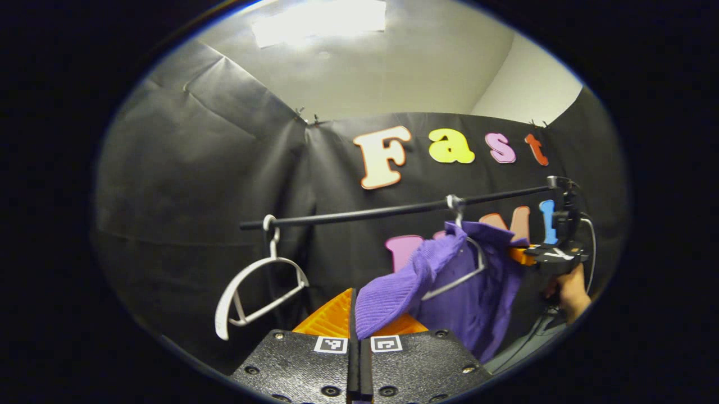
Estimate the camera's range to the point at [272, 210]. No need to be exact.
The depth is 48 cm.
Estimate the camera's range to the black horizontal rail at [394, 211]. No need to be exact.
The depth is 30 cm.
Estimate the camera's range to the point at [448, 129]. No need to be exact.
The depth is 75 cm.
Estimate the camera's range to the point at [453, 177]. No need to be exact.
The depth is 68 cm.
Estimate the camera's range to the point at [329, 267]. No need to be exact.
The depth is 62 cm.
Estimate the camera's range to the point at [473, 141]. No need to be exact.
The depth is 72 cm.
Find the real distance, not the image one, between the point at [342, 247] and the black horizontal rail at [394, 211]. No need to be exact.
Estimated: 41 cm.
